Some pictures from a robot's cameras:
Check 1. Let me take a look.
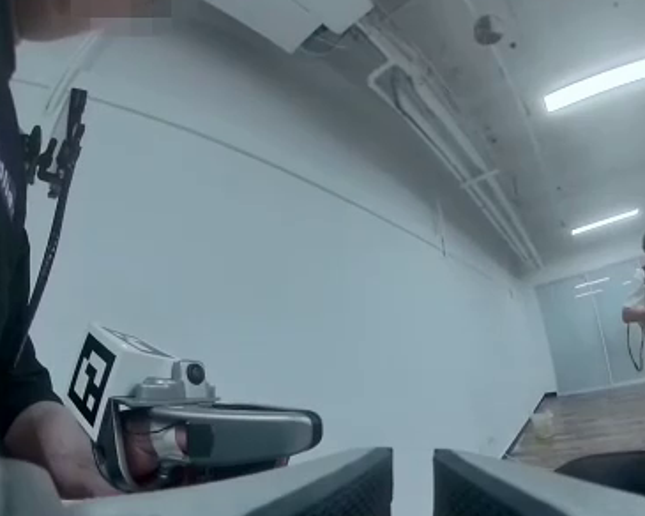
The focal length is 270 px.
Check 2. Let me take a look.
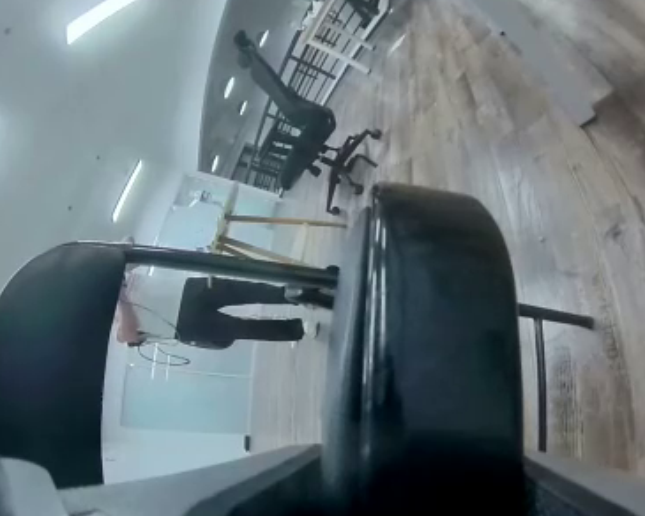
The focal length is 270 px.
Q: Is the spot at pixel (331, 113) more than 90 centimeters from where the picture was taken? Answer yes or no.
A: Yes
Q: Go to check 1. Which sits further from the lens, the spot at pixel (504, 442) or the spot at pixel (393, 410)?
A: The spot at pixel (504, 442) is more distant.
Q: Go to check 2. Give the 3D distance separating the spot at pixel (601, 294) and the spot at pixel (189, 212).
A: My estimate is 635 centimeters.
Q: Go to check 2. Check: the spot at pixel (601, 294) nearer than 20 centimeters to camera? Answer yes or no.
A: No
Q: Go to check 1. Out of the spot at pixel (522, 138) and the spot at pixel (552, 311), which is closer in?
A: The spot at pixel (522, 138) sits closer.
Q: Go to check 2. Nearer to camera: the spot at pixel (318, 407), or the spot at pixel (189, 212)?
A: The spot at pixel (318, 407) is the nearer one.
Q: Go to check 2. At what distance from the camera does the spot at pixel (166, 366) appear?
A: 443 centimeters, roughly.
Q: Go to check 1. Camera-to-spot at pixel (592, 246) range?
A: 331 centimeters, roughly.
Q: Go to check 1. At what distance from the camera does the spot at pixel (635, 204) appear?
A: Its depth is about 282 centimeters.
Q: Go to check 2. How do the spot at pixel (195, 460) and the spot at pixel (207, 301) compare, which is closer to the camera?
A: It looks like the spot at pixel (207, 301) is nearer.
